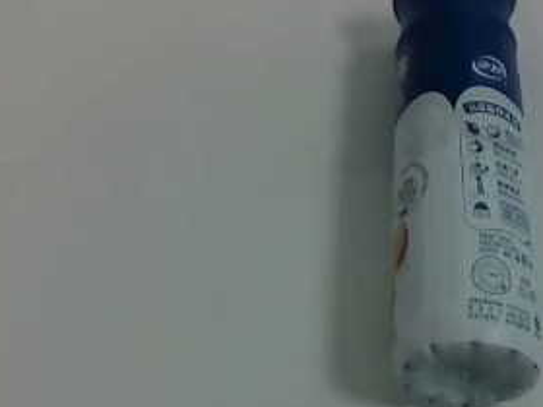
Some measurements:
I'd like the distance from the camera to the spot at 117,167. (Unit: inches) 18.1 in
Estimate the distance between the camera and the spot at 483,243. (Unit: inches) 14.7 in
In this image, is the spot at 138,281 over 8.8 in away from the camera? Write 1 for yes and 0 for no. 1
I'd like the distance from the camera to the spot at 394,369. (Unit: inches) 14.8 in
